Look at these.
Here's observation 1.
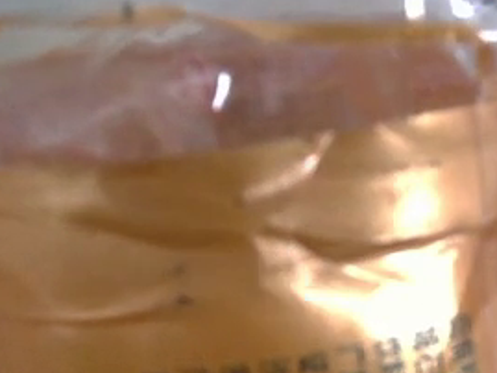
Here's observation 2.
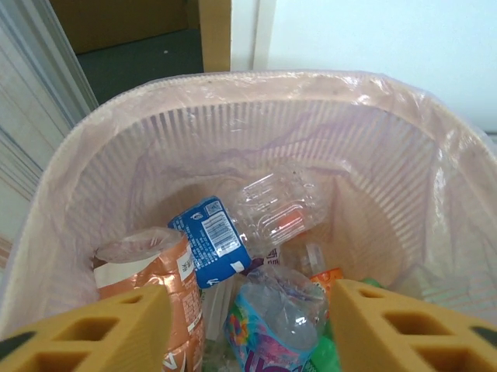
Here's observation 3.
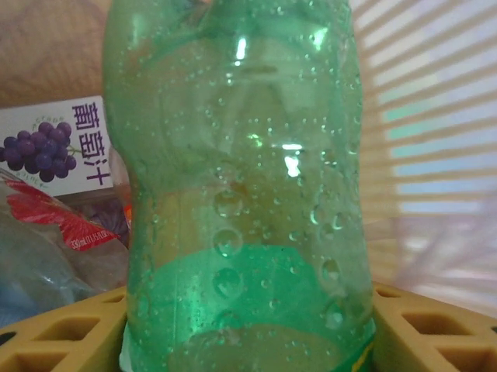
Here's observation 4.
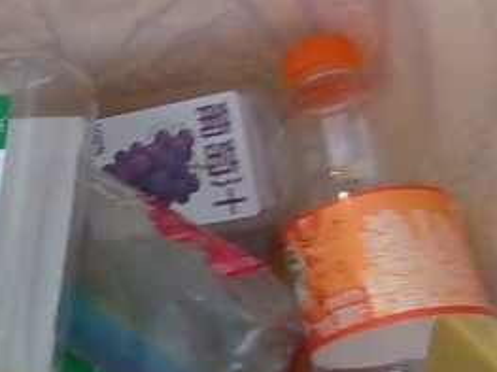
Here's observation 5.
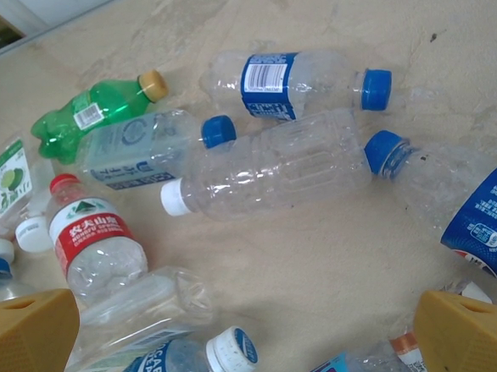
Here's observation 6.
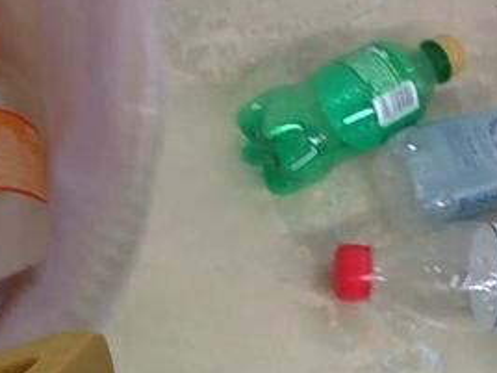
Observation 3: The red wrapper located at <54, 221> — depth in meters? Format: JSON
{"answer_m": 0.125}

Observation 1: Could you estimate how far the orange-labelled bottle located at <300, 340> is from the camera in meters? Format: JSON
{"answer_m": 0.049}

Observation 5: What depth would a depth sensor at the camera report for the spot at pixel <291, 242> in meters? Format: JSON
{"answer_m": 0.265}

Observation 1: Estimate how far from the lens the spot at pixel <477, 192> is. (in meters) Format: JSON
{"answer_m": 0.052}

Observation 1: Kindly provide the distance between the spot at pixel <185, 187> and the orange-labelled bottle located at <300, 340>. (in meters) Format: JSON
{"answer_m": 0.013}

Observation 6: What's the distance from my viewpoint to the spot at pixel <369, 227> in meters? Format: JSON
{"answer_m": 0.449}

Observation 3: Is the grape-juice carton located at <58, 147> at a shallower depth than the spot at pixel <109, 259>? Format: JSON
{"answer": false}

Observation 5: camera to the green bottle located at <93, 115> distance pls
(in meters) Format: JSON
{"answer_m": 0.342}

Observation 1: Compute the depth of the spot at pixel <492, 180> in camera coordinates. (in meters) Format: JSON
{"answer_m": 0.052}

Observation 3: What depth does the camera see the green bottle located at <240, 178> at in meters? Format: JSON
{"answer_m": 0.063}

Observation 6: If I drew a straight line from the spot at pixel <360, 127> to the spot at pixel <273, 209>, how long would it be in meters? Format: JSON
{"answer_m": 0.074}

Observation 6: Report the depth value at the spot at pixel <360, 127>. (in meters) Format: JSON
{"answer_m": 0.416}

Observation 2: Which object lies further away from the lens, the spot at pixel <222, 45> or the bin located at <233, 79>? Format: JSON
{"answer": "spot at pixel <222, 45>"}

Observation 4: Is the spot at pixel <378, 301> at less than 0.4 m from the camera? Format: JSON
{"answer": true}

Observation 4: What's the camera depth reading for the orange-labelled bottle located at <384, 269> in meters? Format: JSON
{"answer_m": 0.227}

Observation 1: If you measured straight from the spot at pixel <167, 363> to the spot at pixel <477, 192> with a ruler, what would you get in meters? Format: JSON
{"answer_m": 0.025}

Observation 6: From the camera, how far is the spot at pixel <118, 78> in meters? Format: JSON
{"answer_m": 0.127}

